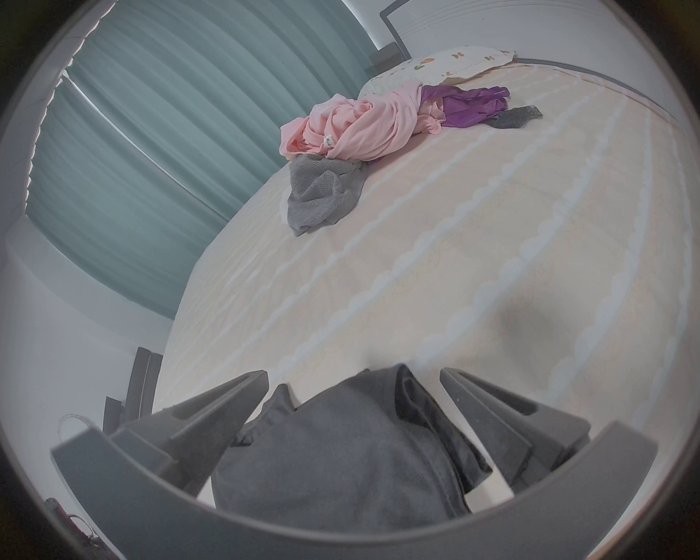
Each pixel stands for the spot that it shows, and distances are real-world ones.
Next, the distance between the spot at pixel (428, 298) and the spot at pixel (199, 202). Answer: 1713mm
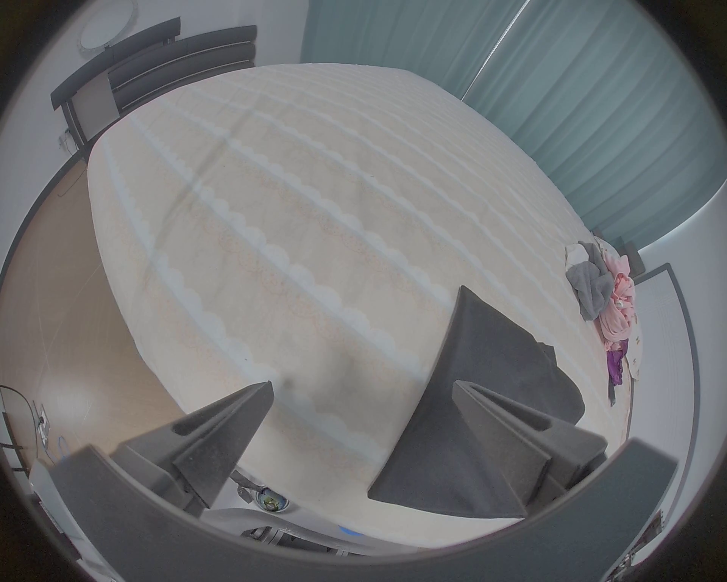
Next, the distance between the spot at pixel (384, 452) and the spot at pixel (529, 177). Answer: 877mm
